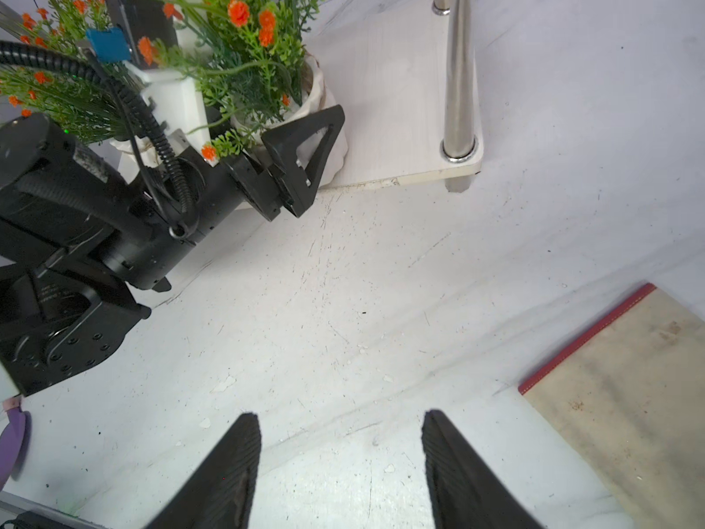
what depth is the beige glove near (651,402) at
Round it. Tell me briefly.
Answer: Looks like 9 inches.
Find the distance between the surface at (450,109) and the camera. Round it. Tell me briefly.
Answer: Roughly 9 inches from the viewpoint.
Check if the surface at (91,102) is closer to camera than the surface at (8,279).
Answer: nope
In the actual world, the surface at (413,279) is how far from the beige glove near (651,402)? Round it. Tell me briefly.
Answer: Roughly 8 inches.
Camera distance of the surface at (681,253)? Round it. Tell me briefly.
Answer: About 10 inches.
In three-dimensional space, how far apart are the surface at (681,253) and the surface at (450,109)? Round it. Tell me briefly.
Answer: roughly 9 inches
